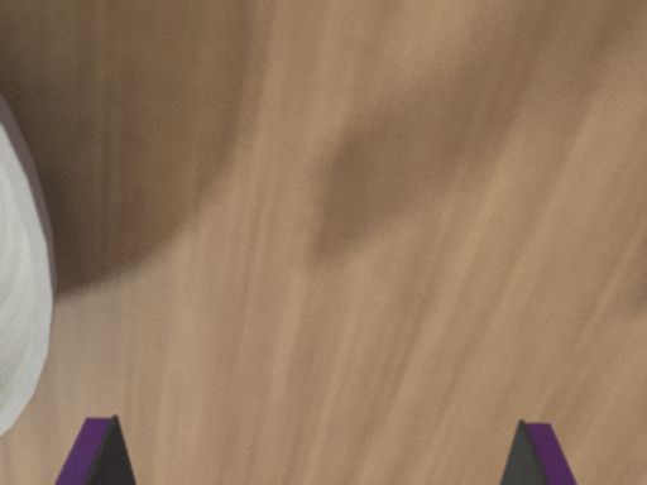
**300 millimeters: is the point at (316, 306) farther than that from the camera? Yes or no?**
no

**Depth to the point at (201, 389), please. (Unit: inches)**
5.6

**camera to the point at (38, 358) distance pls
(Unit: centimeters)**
10.0

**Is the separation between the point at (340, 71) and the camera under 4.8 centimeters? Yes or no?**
no

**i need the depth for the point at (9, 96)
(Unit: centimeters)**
11.3

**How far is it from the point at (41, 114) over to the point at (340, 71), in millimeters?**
65

